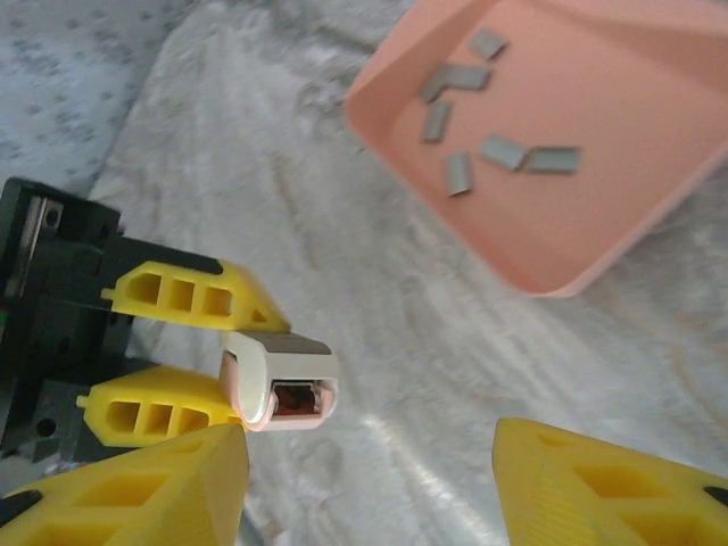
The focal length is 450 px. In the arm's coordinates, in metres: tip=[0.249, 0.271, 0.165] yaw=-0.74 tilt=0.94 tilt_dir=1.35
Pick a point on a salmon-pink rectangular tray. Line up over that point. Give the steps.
Salmon-pink rectangular tray: pixel (636, 102)
Spot straight below the gripper: (549, 430)
Gap right in the image ~ 0.066 m
Gap up in the image ~ 0.150 m
Image right, in the arm's axes = (cos(yaw), sin(yaw)) = (cos(-0.74), sin(-0.74)) = (0.738, -0.674)
Image up, in the arm's axes = (-sin(yaw), cos(yaw)) = (0.674, 0.738)
Move = gap right * image right + gap up * image up = 0.066 * (0.738, -0.674) + 0.150 * (0.674, 0.738) = (0.150, 0.066) m
New position = tip + move = (0.249, 0.271) + (0.150, 0.066) = (0.399, 0.337) m
Distance to move = sqrt(0.150**2 + 0.066**2) = 0.164 m
Lined up before the move (within 0.02 m)? 0.164 >= 0.02, so no
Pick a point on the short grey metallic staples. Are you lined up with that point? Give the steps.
Short grey metallic staples: pixel (501, 151)
Spot straight below the gripper: (549, 430)
Gap right in the image ~ 0.000 m
Gap up in the image ~ 0.147 m
Image right, in the arm's axes = (cos(yaw), sin(yaw)) = (cos(-0.74), sin(-0.74)) = (0.738, -0.674)
Image up, in the arm's axes = (-sin(yaw), cos(yaw)) = (0.674, 0.738)
Move = gap right * image right + gap up * image up = 0.000 * (0.738, -0.674) + 0.147 * (0.674, 0.738) = (0.099, 0.108) m
New position = tip + move = (0.249, 0.271) + (0.099, 0.108) = (0.348, 0.379) m
Distance to move = sqrt(0.099**2 + 0.108**2) = 0.147 m
Lined up (within 0.02 m)? 0.147 >= 0.02, so no
